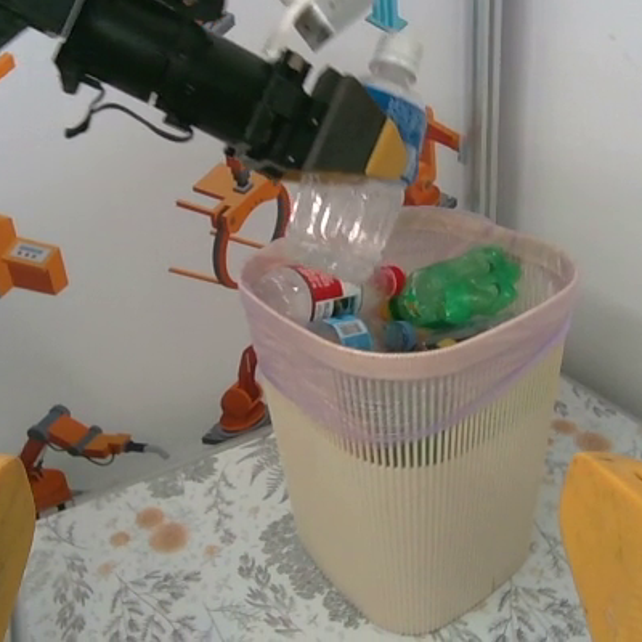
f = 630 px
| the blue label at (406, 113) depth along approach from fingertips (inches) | 13 |
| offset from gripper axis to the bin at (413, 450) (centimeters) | 8 right, then 25 down |
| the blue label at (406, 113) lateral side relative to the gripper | right |
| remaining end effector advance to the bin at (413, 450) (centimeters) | 27 |
